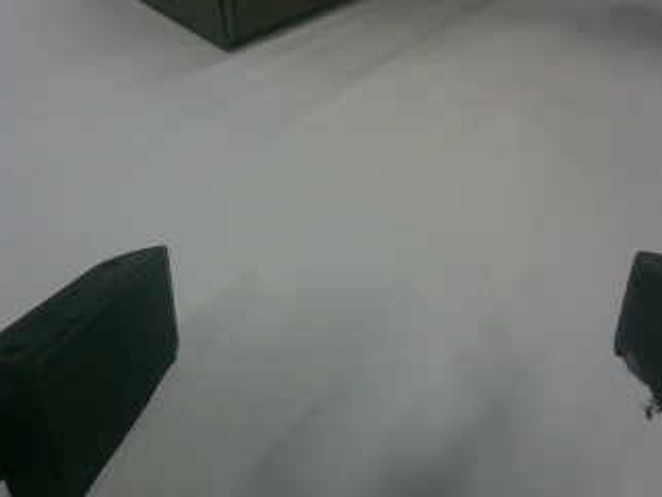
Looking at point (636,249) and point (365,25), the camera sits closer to point (636,249).
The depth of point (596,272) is 17.1 cm.
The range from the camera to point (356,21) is 28.8 cm.
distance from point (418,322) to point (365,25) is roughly 21.4 cm
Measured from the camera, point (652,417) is 13.6 cm away.
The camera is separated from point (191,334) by 14.8 cm.
